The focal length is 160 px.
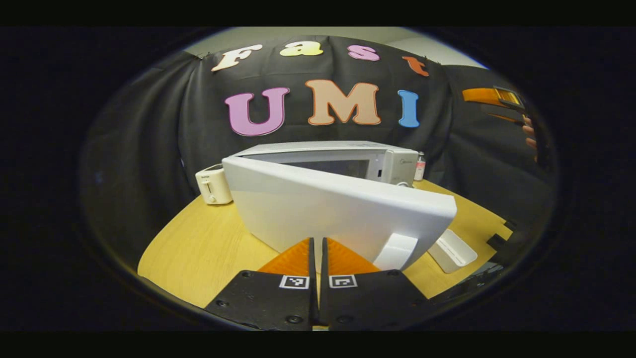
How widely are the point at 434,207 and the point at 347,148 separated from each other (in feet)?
0.750

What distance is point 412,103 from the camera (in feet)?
2.096

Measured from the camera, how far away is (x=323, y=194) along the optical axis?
5.47 inches

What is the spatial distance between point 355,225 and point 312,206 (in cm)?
4.6

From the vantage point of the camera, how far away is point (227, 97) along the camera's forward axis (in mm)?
537

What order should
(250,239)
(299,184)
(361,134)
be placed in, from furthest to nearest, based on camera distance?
(361,134) → (250,239) → (299,184)

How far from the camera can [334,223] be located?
0.148 m

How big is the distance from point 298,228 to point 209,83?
0.840m

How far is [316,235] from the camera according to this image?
0.566 ft

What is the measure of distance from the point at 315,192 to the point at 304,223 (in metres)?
0.055

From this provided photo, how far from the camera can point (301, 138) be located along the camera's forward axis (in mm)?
676

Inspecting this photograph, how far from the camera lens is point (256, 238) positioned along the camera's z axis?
1.123ft

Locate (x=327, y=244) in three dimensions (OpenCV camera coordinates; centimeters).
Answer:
(0.7, 6.3, 13.2)

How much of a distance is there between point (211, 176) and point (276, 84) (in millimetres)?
512

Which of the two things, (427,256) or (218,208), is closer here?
(427,256)

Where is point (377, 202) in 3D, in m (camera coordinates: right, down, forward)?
(0.044, 0.016, 0.113)

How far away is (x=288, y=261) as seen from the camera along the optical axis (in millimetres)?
99

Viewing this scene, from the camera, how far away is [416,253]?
0.377ft

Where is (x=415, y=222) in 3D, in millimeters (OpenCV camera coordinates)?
(73, 34, 102)

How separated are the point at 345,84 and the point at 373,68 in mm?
221

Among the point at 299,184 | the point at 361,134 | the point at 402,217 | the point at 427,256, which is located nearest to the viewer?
the point at 402,217

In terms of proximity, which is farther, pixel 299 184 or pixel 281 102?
pixel 281 102

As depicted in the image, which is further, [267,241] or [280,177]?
[267,241]
